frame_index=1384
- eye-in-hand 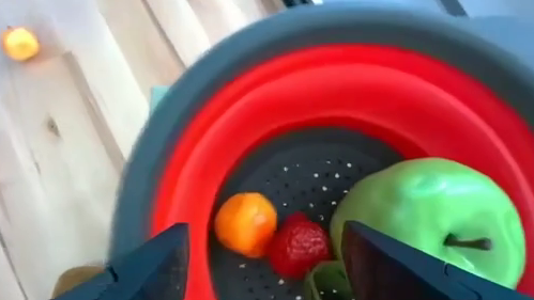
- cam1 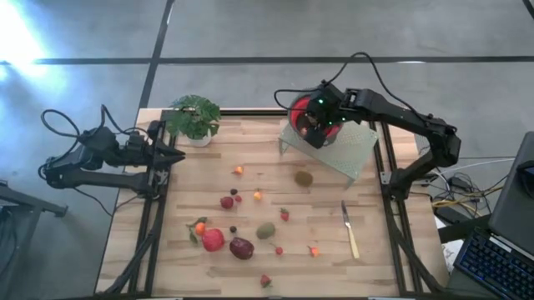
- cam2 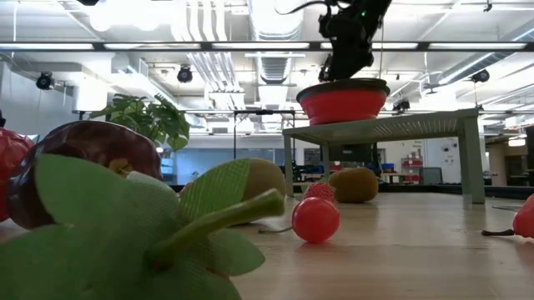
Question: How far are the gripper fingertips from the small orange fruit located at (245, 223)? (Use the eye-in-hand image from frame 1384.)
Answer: 6.0 cm

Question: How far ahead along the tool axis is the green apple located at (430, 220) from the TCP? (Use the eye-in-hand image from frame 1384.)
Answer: 2.4 cm

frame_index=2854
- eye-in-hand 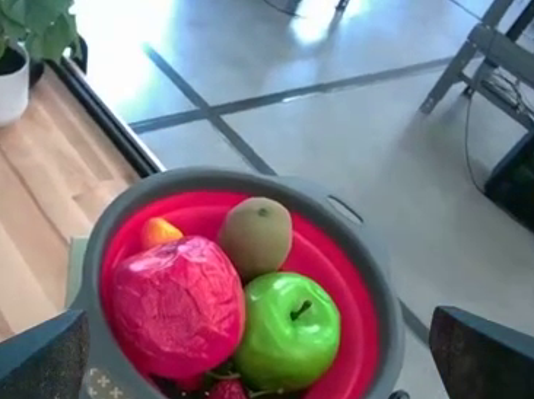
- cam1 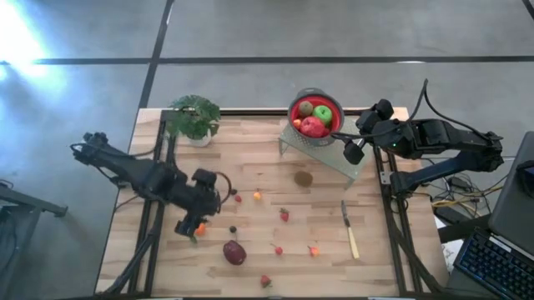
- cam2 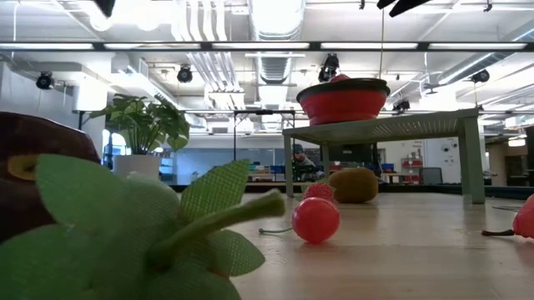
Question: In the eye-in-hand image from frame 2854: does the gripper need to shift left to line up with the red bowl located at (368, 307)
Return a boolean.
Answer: false

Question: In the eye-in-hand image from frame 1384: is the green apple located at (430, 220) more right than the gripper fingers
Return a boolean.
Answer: true

